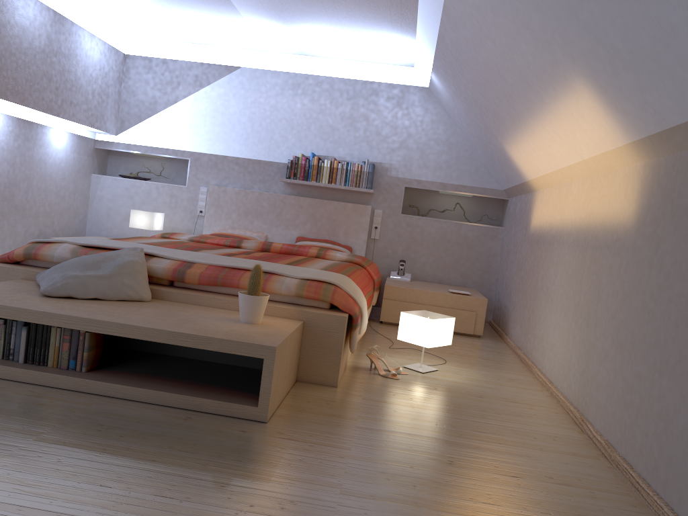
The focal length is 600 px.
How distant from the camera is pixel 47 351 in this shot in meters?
2.50

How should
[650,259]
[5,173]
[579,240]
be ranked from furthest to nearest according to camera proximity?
[5,173] → [579,240] → [650,259]

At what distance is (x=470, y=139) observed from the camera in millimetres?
5599

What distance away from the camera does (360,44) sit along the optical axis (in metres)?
5.27

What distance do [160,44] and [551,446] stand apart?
536cm

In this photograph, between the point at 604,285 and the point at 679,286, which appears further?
the point at 604,285

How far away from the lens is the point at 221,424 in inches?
89.0

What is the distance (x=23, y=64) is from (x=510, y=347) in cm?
433

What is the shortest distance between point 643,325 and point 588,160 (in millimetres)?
1130

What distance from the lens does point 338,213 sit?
5.84 meters

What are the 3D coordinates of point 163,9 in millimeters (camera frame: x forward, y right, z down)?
(5032, -1523, -2097)

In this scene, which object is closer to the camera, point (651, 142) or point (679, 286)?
point (679, 286)

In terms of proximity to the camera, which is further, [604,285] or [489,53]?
[489,53]

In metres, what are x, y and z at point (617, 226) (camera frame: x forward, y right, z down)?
(2.74, 1.26, -0.14)

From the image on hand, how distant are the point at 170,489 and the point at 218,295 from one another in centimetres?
145

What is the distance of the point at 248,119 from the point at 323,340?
364 centimetres

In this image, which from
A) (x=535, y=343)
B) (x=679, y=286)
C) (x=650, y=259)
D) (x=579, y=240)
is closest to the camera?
(x=679, y=286)

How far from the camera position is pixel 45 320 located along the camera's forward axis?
2404 millimetres

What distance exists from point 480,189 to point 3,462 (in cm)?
484

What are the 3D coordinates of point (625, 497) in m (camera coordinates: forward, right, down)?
(2.07, 0.98, 0.83)

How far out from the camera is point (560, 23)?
2.40 m

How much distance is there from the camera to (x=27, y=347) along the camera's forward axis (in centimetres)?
250

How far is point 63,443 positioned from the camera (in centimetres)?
191
